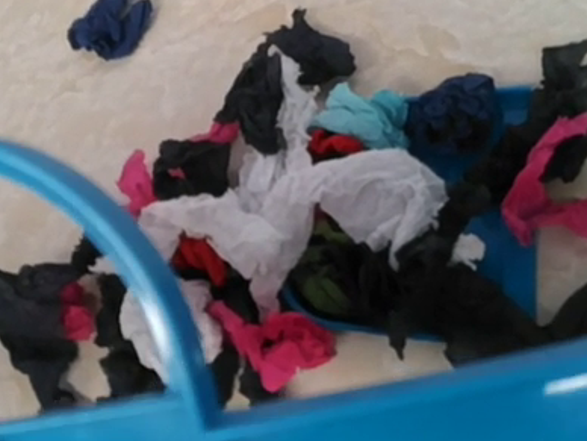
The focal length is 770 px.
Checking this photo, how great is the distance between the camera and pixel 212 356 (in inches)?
13.20

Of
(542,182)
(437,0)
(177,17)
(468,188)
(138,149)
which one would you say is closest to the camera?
(468,188)

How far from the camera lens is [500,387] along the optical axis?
0.081 metres

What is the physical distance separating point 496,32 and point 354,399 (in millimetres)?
341

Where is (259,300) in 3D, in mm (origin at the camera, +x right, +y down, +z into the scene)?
(-15, 35, 334)

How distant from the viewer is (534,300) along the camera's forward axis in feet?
1.043

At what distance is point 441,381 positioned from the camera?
0.271 ft

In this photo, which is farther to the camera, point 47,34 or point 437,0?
point 47,34

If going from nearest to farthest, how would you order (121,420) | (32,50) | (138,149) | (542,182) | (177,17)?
1. (121,420)
2. (542,182)
3. (138,149)
4. (177,17)
5. (32,50)

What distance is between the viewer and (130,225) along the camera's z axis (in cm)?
8.9

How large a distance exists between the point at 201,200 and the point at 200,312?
0.176 ft

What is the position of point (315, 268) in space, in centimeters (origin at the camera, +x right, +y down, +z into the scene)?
(1.0, 2.1, 33.4)

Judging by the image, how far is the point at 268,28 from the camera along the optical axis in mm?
457

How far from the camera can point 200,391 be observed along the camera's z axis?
0.087m

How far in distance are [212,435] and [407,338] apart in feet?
0.735

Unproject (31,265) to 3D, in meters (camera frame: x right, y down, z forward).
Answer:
(-0.144, 0.025, 0.410)

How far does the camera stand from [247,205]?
34.2 centimetres

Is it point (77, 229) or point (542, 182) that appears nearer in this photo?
point (542, 182)

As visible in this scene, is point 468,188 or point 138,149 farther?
point 138,149

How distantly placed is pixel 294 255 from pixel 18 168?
0.247m

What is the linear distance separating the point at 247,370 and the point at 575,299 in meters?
0.144

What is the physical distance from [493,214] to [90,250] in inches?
8.10

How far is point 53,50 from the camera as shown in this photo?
537 millimetres
